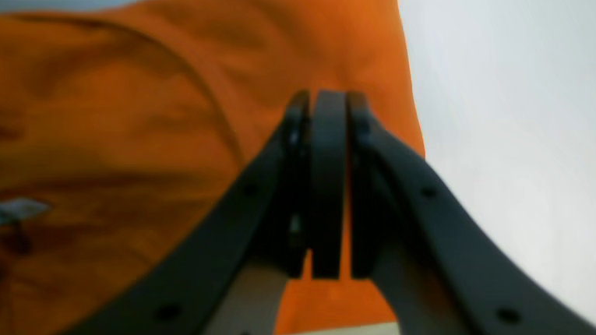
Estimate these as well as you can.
The spot at pixel (11,36): more than 0.4 metres from the lens or not? Yes or no? -> No.
Is the spot at pixel (140,161) nearer than 0.4 metres to the camera or not? Yes or no? -> Yes.
Is the spot at pixel (477,117) nearer to the point the photo was taken from than the spot at pixel (103,234)? Yes or no? -> Yes.
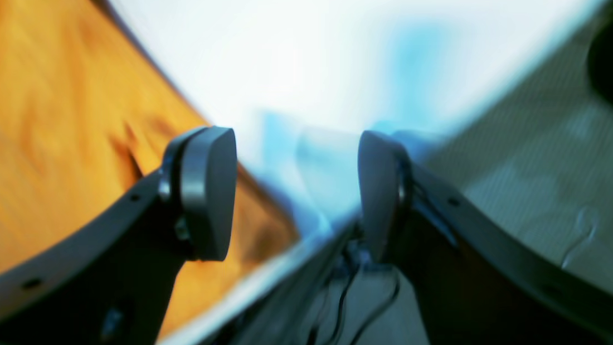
The spot at pixel (504,67): more than 0.3 metres from the lens or not? Yes or no? -> No.
Is the spot at pixel (215,191) nearer than 0.11 metres to the camera or not? Yes or no? -> Yes.
Is the spot at pixel (338,14) nearer to the point the photo was taken from than the spot at pixel (118,102)? Yes or no? -> Yes.
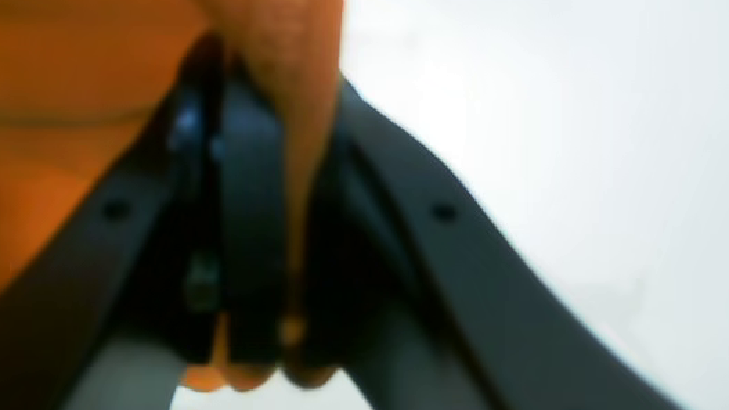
The spot at pixel (109,320): more than 0.09 metres from the lens or not? Yes or no? -> No.
Is the spot at pixel (494,346) nearer than 0.1 metres to the camera or not? Yes or no? -> Yes.
Is the spot at pixel (549,65) nearer to the point the photo was taken from than the spot at pixel (681,326)? Yes or no? -> Yes.
